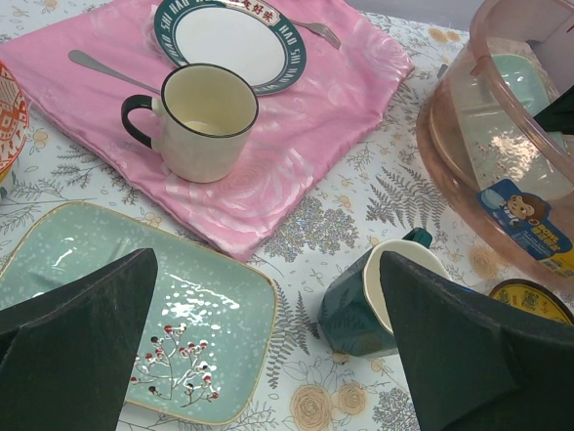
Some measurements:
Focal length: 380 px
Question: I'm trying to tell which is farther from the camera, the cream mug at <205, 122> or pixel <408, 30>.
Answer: Pixel <408, 30> is further.

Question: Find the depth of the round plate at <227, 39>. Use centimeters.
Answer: About 50.4 cm.

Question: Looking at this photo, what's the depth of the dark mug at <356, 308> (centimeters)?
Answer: The dark mug at <356, 308> sits about 28.8 cm away.

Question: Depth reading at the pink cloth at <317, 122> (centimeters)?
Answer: The camera is 48.6 cm from the pink cloth at <317, 122>.

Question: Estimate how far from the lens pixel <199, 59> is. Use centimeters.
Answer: It's about 47.1 cm away.

